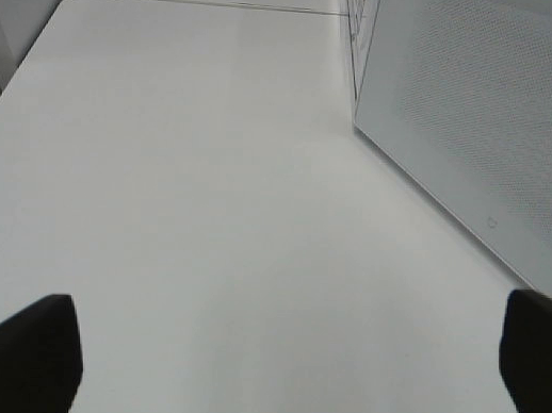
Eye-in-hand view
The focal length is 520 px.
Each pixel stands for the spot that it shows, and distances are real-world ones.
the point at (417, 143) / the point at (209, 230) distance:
19 cm.
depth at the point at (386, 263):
43 cm.
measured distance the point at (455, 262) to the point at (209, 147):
25 cm.
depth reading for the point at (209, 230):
44 cm.
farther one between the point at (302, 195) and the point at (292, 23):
The point at (292, 23).
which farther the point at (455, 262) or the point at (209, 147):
The point at (209, 147).
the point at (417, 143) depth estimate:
45 cm.
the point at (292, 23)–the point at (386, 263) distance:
37 cm.
